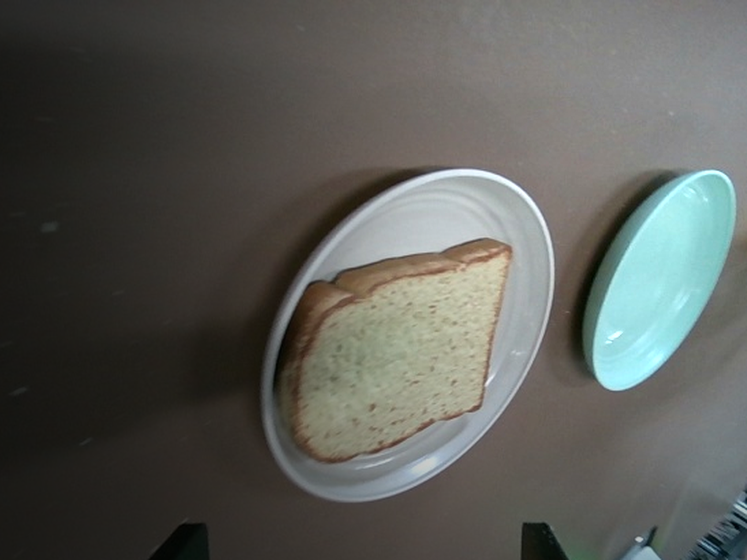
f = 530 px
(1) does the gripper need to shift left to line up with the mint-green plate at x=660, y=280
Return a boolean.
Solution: False
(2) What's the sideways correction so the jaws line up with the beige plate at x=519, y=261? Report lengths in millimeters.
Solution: Right: 84 millimetres.
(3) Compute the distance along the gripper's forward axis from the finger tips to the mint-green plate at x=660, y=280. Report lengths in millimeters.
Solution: 325 millimetres.
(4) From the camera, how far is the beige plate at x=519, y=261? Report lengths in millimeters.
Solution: 329 millimetres.
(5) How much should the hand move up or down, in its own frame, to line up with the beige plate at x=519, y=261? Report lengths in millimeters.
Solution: Up: 92 millimetres.
